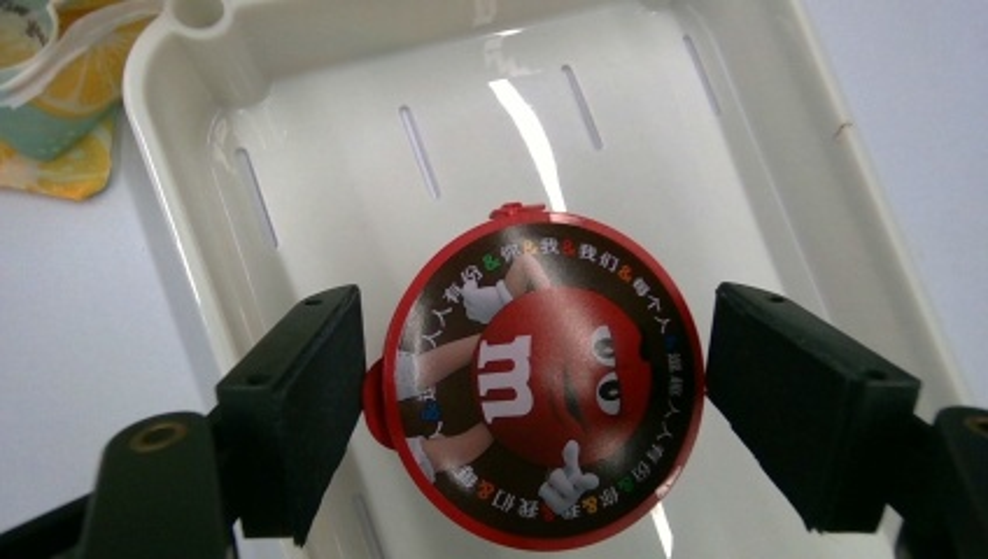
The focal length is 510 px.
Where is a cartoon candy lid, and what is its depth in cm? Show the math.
Position in the image: (532, 390)
Endpoints: (427, 264), (659, 497)
Apparent size = √((659 - 427)² + (497 - 264)²) = 329 px
Physical size ≈ 5.5 cm
Distance = focal length · physical size / apparent size = 510 · 5.5 / 329 = 8.5 cm
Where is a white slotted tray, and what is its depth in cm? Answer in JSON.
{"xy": [348, 122], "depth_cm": 17.3}
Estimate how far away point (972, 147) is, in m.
0.234
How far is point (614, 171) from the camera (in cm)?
19.1
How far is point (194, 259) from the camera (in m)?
0.123
